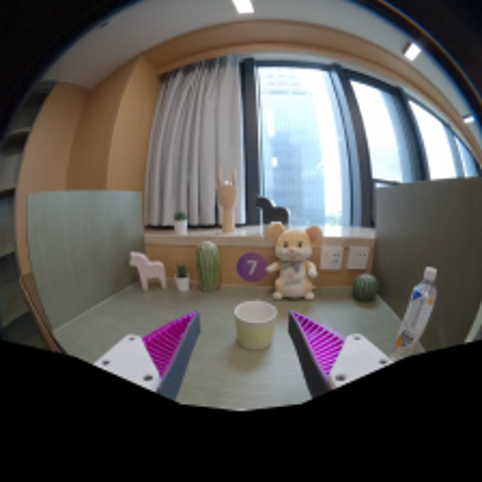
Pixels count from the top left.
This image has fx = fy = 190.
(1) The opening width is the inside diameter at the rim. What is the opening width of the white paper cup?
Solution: 8.8 cm
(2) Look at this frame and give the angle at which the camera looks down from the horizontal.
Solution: 10 deg
